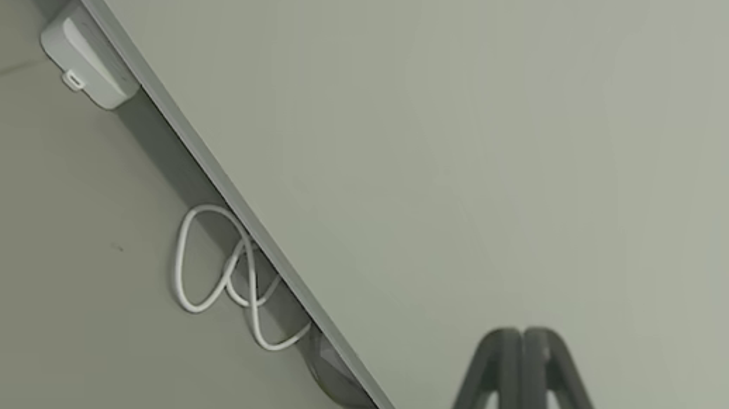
camera to the surface at (59,312) distance pls
No need to be exact. Tell me briefly.
Answer:
About 663 mm from the camera.
Work out how far the surface at (221,124) is from the camera's viewpoint. No need to be exact. Tell me briefly.
Answer:
Maybe 777 mm.
Compute the depth of the surface at (691,307) in camera coordinates. No need to be exact. Tell me briefly.
Answer:
About 705 mm from the camera.
Find the distance between the surface at (59,312) and the surface at (345,241). No need to be exact. Tell me briefly.
Answer:
Just about 279 mm.
